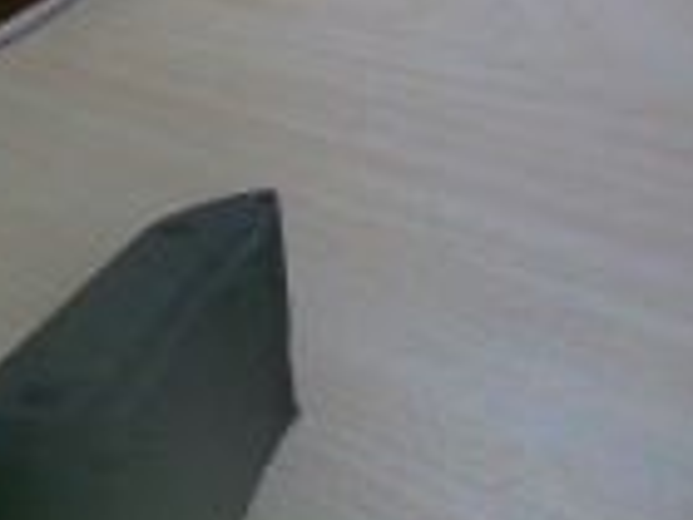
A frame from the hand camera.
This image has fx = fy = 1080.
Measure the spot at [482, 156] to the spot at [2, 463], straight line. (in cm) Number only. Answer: 12.2
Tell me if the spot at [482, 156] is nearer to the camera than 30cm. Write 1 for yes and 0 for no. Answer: 1
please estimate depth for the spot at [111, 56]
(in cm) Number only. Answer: 22.3
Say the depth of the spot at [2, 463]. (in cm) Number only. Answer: 7.2
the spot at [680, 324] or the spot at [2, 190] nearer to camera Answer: spot at [680, 324]
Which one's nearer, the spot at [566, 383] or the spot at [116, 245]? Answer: spot at [566, 383]
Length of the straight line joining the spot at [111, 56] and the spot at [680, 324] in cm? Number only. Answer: 12.7
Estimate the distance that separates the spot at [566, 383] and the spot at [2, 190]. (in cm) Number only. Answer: 11.1
